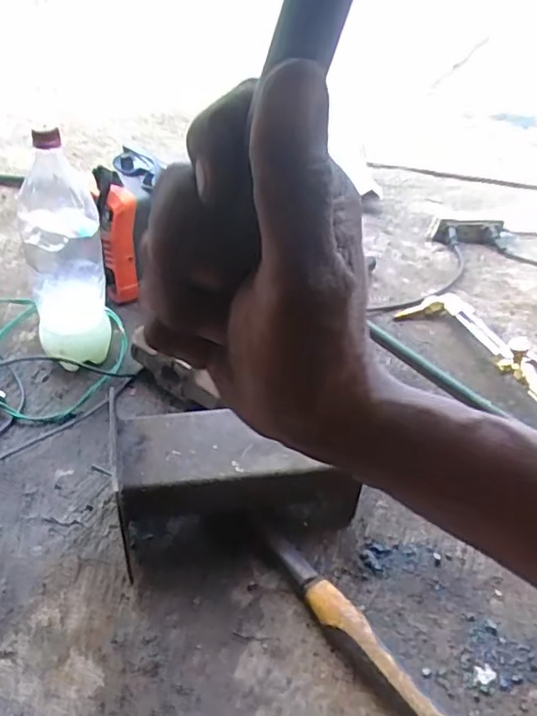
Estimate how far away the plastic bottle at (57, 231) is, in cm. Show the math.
Endpoints: (48, 128), (74, 361)
Real size ≈ 28.3 cm
Size in the image = sqrt((74 - 48)^2 + (361 - 128)^2) = 234 px
Focal length ≈ 620 px
Depth = focal length * real size / size in the image = 620 * 28.3 / 234 = 75.0 cm
